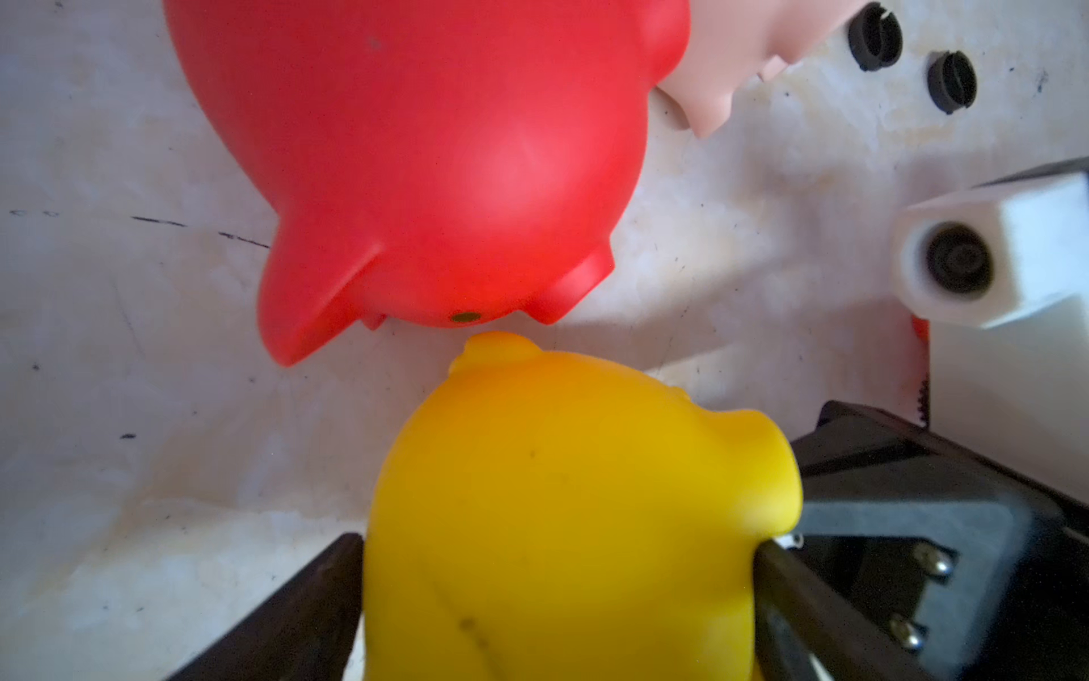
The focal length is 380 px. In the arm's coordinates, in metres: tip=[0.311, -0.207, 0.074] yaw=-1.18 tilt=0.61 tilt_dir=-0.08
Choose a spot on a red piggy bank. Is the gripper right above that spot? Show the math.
Red piggy bank: pixel (442, 159)
Where the gripper would land: (549, 553)
Offset right in the image ≈ -0.028 m
Offset up in the image ≈ 0.077 m
Image right, in the arm's axes = (cos(yaw), sin(yaw)) = (cos(-1.18), sin(-1.18)) = (0.381, -0.925)
Image up, in the arm's axes = (-sin(yaw), cos(yaw)) = (0.925, 0.381)
Move = offset right · image right + offset up · image up = -0.028 · (0.381, -0.925) + 0.077 · (0.925, 0.381) = (0.061, 0.055) m
New position = tip + move = (0.311, -0.207) + (0.061, 0.055) = (0.372, -0.152) m
Distance to move = √(0.061² + 0.055²) = 0.082 m
Lined up (within 0.02 m)? 0.082 ≥ 0.02, so no
